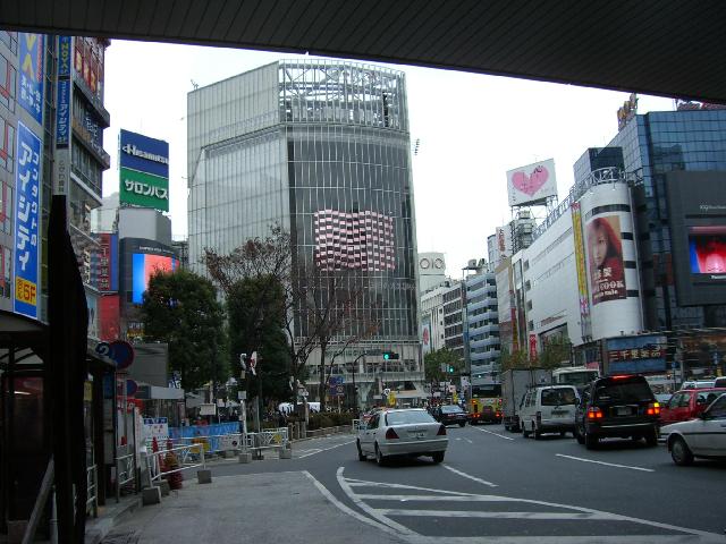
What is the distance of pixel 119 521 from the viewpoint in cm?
1268

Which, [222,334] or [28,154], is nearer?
[28,154]

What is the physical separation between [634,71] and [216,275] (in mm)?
36723

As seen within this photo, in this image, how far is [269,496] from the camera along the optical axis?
15.1 m

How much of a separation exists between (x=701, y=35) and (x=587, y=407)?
1551 centimetres

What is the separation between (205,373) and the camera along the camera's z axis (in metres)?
55.1

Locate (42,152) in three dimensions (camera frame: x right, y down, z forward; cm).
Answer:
(-1603, -599, 3859)

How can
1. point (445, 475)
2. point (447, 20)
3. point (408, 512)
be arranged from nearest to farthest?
point (447, 20), point (408, 512), point (445, 475)

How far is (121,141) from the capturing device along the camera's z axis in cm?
7619

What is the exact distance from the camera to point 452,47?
28.8 feet

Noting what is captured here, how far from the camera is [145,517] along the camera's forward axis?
13164 millimetres

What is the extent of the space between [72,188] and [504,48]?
142 ft

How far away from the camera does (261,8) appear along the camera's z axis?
764cm

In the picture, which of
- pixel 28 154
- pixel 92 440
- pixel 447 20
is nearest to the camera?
pixel 447 20

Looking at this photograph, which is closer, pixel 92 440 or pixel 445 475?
pixel 92 440

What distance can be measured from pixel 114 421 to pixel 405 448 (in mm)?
8482

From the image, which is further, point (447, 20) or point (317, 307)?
point (317, 307)

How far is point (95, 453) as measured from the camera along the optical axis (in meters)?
14.1

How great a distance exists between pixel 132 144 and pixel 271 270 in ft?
131

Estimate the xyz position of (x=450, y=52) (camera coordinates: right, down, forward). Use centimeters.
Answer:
(102, -254, 894)

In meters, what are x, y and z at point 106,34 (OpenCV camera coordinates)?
(-2.69, -2.48, 8.06)

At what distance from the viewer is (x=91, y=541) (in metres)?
10.3

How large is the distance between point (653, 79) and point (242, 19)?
5.51 metres
